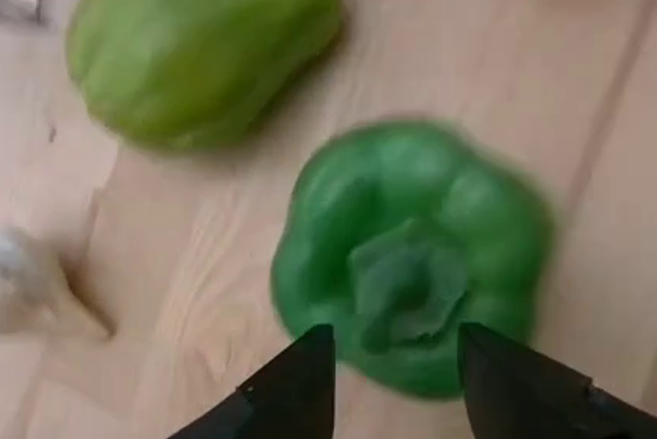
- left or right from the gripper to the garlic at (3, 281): left
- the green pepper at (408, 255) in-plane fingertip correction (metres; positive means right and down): 0.005, -0.016
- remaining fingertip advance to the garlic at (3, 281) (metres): 0.083
